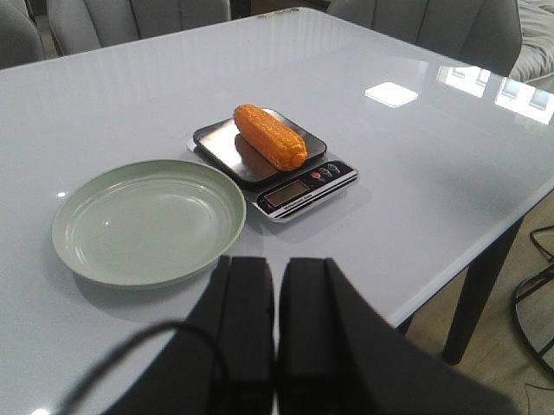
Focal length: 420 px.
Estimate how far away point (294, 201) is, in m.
0.484
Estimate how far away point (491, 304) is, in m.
1.374
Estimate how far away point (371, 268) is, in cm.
44.4
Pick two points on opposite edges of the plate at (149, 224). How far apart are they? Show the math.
Actual span ~ 19.1 cm
Edge pixels: (55, 247), (243, 200)
Span in the image = sqrt((243 - 55)**2 + (247 - 200)**2) = 194 px
